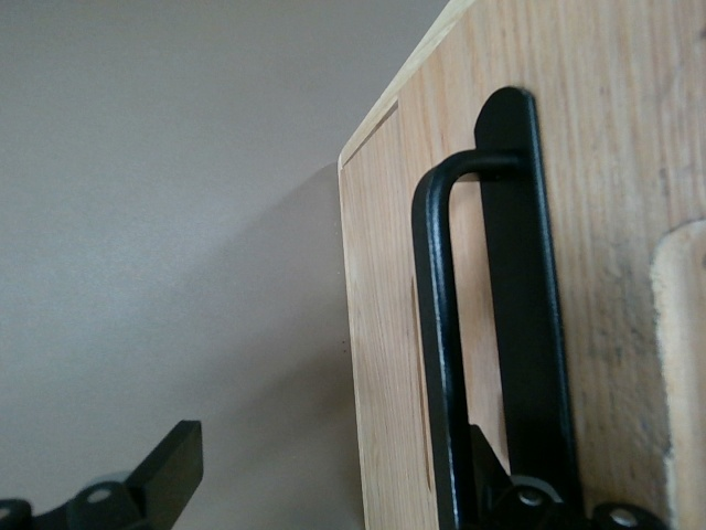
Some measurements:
does the top drawer located at (607, 166) fall within 20 centimeters of gripper tips
(yes/no) Yes
